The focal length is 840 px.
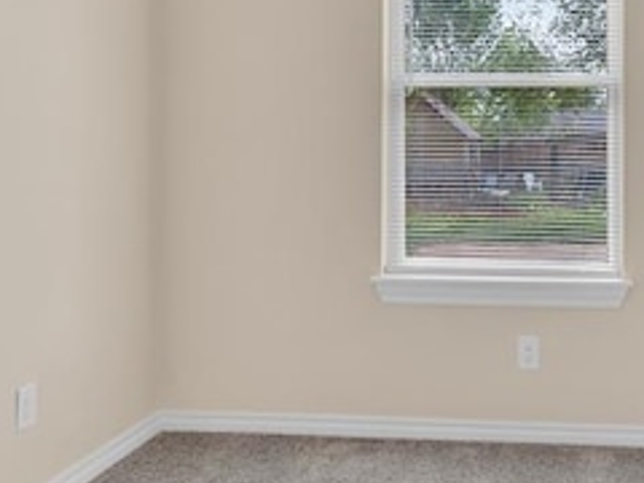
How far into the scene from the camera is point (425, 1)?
315cm

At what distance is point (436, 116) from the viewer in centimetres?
319

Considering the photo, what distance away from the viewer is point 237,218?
3.37 m

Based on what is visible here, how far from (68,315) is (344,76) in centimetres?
125

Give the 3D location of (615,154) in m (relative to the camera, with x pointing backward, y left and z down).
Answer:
(-2.99, -1.10, -0.32)

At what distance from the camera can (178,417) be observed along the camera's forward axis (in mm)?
3524

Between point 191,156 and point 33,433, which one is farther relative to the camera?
point 191,156

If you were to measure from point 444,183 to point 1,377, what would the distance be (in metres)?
1.58

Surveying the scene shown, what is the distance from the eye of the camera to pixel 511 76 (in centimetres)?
309

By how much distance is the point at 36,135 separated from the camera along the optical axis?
274 cm

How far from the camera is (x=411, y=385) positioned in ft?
10.8

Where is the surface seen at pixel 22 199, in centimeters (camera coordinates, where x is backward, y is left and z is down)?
(-270, 86, -14)

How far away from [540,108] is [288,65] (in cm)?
98

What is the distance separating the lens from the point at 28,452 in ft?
9.20

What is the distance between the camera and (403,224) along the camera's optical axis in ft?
10.7

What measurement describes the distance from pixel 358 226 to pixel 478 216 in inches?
18.2

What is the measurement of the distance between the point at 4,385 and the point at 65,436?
380 mm

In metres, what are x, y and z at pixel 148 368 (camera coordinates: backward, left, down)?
(-3.49, 0.63, 0.47)

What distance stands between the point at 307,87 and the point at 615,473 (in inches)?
70.3
